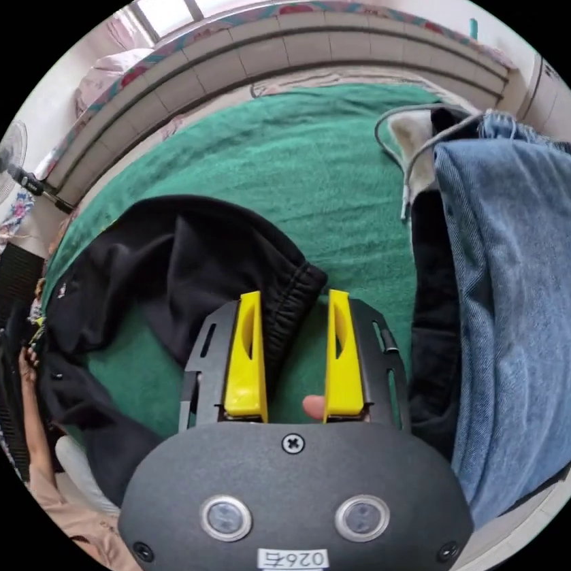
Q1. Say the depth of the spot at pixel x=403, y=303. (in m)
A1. Looks like 0.176 m.

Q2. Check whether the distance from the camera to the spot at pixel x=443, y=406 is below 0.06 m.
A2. No.

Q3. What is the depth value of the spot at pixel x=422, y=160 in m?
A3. The depth is 0.165 m.

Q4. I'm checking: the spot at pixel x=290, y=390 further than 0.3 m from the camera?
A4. No.

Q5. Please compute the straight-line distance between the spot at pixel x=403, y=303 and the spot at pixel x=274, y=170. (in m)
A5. approx 0.255 m

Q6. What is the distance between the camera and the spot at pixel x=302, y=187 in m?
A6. Somewhere near 0.243 m.

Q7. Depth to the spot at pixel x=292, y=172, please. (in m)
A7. The spot at pixel x=292, y=172 sits about 0.255 m away.

